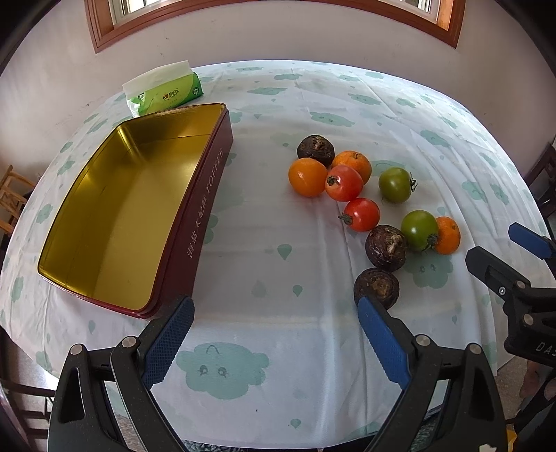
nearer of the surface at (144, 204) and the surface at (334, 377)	surface at (334, 377)
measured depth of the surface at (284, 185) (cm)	21.1
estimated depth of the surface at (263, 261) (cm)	17.1
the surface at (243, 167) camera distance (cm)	22.5
